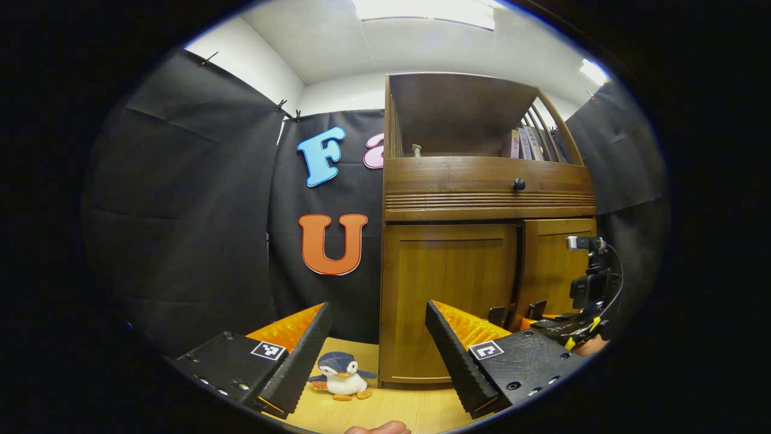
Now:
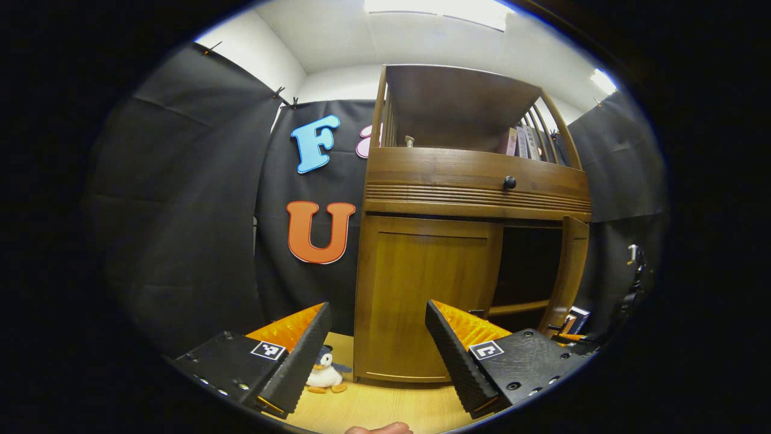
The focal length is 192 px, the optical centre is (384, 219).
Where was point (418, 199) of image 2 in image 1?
[435, 206]
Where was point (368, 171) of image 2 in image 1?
[385, 182]
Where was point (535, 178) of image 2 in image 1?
[542, 177]
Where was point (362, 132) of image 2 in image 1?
[368, 143]
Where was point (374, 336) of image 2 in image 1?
[399, 343]
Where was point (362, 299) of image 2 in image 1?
[387, 307]
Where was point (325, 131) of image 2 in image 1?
[331, 143]
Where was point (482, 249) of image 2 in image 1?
[499, 250]
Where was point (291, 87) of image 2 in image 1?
[293, 100]
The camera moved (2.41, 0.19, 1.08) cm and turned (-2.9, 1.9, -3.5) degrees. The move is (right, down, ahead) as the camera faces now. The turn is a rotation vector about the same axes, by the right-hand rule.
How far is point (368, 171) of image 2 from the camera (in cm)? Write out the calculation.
In image 1: (385, 182)
Lens distortion: too large to triangulate
Estimated depth ≈ 34.7 cm
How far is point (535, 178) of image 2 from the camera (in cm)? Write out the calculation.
In image 1: (542, 177)
Lens distortion: too large to triangulate
Estimated depth ≈ 29.9 cm
